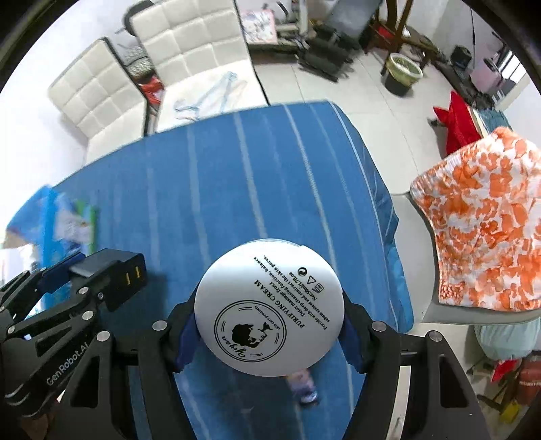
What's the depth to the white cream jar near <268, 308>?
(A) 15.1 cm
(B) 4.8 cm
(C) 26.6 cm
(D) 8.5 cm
(D) 8.5 cm
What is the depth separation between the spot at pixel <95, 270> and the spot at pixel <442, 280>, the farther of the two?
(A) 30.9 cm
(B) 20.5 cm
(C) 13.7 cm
(A) 30.9 cm
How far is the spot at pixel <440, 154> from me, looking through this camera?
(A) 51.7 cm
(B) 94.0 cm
(B) 94.0 cm
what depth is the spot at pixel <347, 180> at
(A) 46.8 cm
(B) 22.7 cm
(B) 22.7 cm
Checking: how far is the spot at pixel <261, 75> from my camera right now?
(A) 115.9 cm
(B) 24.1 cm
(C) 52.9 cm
(A) 115.9 cm
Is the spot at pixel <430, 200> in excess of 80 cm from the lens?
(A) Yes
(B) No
(B) No
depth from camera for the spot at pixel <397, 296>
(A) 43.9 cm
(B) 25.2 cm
(A) 43.9 cm
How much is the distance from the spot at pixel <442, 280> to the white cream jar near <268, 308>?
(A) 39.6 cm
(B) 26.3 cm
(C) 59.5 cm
(C) 59.5 cm
